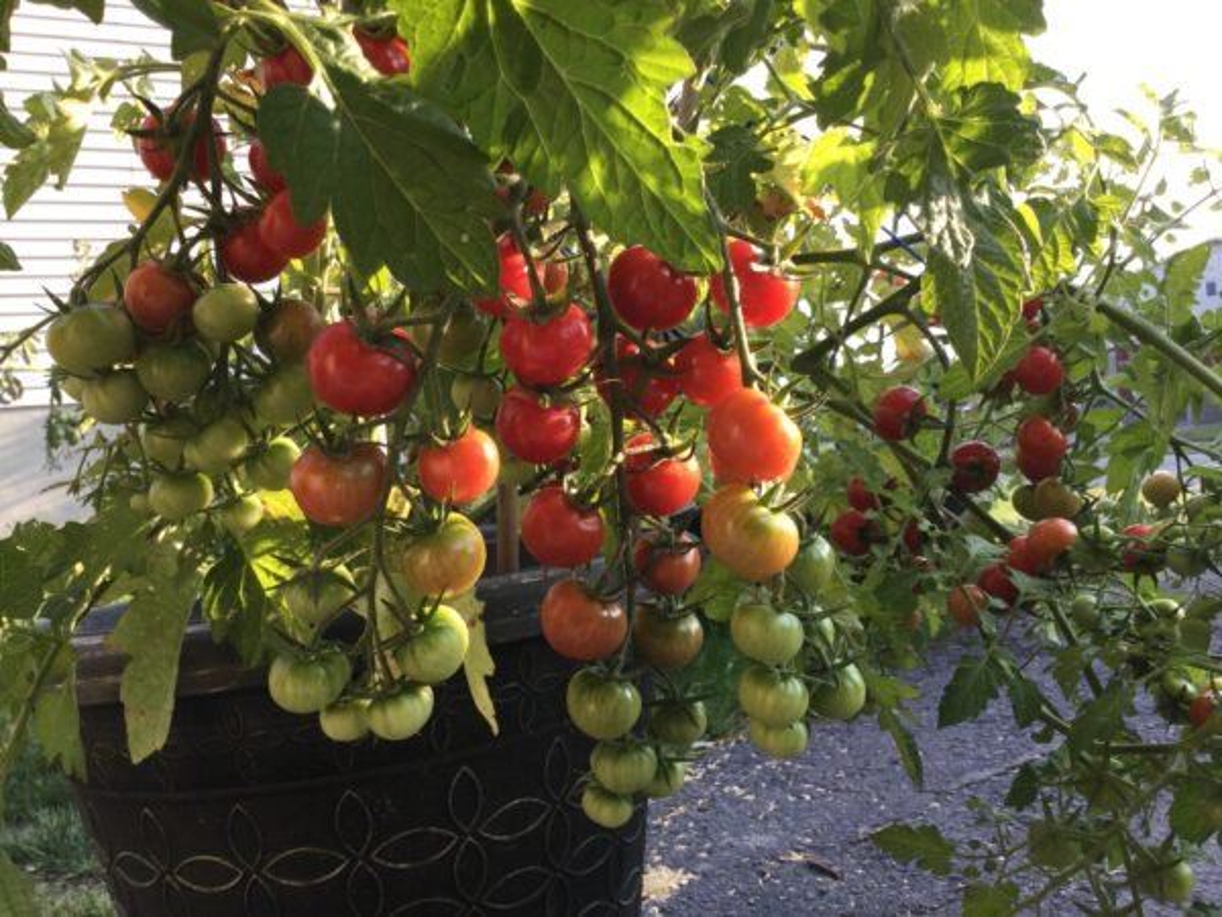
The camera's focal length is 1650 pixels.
Tell me how far into the scene the surface at (273, 322) sits, measured from the camera. Roughly is fine.
Close to 520 mm.
Tell me how far into the scene the green unripe tomato at pixel (434, 649) sits, measured from the camera. Roughly is fine.
Close to 498 mm.
Tell me how far into the scene the red cherry tomato at pixel (357, 371) sits, measured from the camera. Roughly is fine.
Close to 477 mm.
Tell me how far into the scene the green leaf at pixel (410, 190) sits, measured from the camera. Roughly is fine.
Close to 414 mm.
Tell me how far into the scene the surface at (571, 60) sits, measured from the camera. Roughly is fine.
Close to 404 mm.
Tell me how far into the scene the surface at (728, 170) sits, measured from the camera. Roughly is fine.
Close to 539 mm.
distance camera the surface at (632, 84)
Roughly is fine.
I'd estimate 406 mm.
